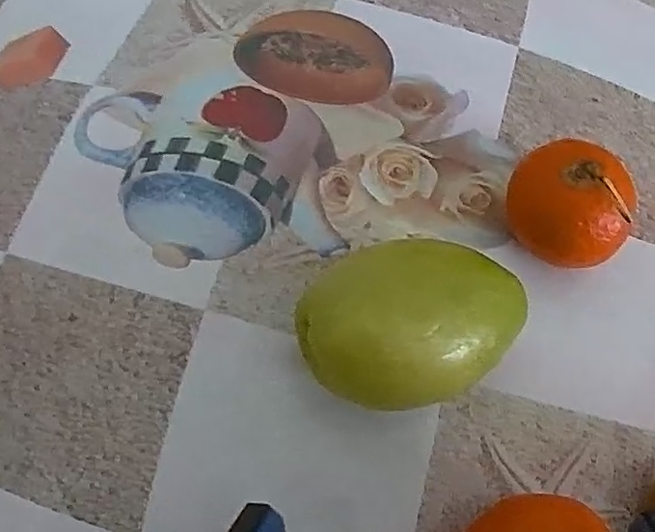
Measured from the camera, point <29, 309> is 0.153 m away.
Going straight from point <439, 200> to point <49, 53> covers 0.148 m.
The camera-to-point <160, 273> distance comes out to 0.159 m.
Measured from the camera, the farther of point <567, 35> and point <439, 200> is point <567, 35>.
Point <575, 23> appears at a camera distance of 0.206 m.
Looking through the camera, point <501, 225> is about 0.170 m away.
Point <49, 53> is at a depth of 0.188 m.
